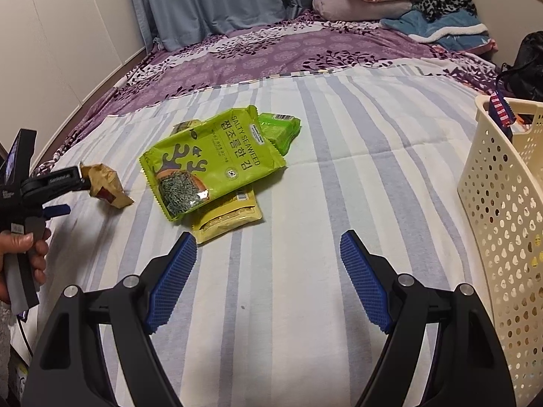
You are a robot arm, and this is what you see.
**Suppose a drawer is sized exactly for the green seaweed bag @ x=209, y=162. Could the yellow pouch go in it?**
yes

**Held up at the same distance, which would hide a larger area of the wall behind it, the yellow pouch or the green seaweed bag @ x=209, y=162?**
the green seaweed bag

